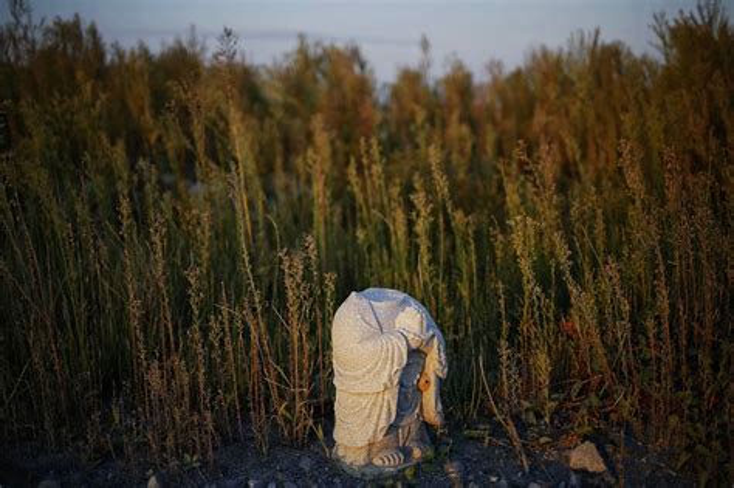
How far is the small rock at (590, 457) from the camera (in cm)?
273.3
